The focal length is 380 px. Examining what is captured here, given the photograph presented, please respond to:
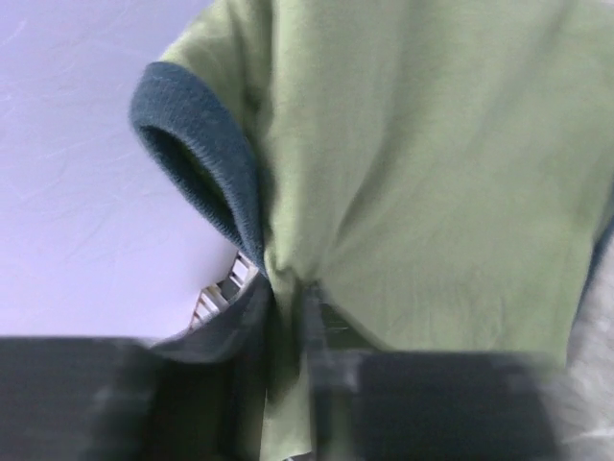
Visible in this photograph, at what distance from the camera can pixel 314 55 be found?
13.1cm

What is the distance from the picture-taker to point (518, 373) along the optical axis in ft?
0.105

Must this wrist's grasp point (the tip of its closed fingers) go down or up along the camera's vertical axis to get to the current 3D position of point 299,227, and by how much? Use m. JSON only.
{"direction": "up", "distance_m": 0.020}

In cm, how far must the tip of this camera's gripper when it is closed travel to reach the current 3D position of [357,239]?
4.0

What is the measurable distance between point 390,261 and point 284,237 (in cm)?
8.1

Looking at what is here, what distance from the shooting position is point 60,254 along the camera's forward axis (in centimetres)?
31.7

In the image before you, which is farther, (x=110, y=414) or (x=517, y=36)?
(x=517, y=36)

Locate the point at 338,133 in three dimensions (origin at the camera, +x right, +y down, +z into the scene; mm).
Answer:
(12, -37, 142)

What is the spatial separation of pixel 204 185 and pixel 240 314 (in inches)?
2.15

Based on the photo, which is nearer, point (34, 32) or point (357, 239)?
point (357, 239)

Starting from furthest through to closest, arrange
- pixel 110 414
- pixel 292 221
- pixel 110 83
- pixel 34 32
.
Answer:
pixel 110 83
pixel 34 32
pixel 292 221
pixel 110 414

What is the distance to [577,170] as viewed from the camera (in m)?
0.240

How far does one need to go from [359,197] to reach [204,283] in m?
0.392

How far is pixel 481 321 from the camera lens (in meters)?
0.225

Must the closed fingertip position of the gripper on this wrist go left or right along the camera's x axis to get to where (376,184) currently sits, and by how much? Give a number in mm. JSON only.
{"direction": "right", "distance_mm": 39}

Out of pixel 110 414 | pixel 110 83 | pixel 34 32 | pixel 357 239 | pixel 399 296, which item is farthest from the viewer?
pixel 110 83

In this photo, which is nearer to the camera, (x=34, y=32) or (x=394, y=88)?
(x=394, y=88)

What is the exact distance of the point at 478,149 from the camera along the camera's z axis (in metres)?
0.208

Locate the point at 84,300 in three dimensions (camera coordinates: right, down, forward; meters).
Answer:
(-0.219, 0.066, 0.369)

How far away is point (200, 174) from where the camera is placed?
5.26 inches

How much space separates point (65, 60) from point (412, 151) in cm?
22.0

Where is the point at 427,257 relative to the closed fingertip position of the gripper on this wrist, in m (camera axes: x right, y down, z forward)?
(0.071, -0.004, 0.050)

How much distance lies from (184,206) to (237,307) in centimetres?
30.6

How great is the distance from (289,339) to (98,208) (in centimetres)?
26.7

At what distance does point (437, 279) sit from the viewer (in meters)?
0.206

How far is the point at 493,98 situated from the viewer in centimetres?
20.6

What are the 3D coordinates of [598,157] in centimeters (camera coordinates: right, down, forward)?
(18.8, -4.9, 23.9)
